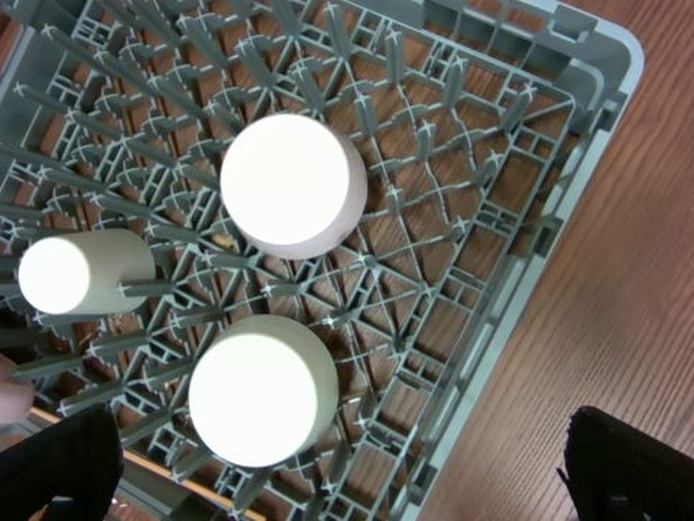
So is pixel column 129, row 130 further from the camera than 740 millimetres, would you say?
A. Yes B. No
B
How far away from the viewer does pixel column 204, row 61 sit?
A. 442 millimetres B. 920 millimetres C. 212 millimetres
A
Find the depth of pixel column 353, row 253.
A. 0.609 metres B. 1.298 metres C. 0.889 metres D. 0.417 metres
D
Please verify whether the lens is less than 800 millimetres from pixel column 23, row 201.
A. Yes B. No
A
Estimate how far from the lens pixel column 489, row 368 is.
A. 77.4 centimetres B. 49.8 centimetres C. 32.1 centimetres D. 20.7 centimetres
C
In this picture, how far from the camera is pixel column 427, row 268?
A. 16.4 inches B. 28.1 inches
A
